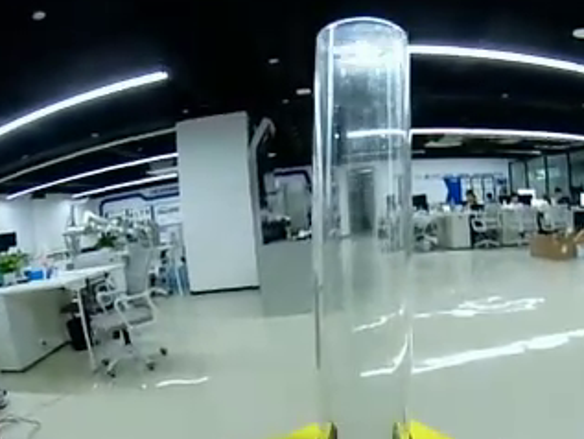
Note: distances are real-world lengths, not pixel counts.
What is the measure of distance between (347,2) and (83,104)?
3.19m

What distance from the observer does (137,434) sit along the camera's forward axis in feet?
5.82

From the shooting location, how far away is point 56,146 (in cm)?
499.3

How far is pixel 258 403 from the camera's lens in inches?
81.91

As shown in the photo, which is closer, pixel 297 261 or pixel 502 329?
pixel 502 329

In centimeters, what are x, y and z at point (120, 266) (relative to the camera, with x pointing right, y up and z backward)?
(-157.3, -36.0, -329.3)

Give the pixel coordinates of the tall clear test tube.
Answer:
(363,279)

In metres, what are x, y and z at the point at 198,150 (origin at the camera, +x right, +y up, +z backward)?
(-1.252, 0.924, -5.003)

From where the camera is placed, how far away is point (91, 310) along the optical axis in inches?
119.35

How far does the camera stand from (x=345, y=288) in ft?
0.28

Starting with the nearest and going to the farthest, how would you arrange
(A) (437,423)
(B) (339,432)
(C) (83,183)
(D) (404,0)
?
(B) (339,432) → (A) (437,423) → (D) (404,0) → (C) (83,183)

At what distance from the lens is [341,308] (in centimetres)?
8.4

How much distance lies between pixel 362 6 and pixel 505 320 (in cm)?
296.7

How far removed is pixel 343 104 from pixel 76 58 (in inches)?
153.85

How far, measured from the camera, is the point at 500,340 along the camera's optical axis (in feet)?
8.01

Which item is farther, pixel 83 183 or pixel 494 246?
pixel 83 183

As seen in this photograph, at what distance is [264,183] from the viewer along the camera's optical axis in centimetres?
547.5

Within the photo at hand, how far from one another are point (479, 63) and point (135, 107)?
13.740ft
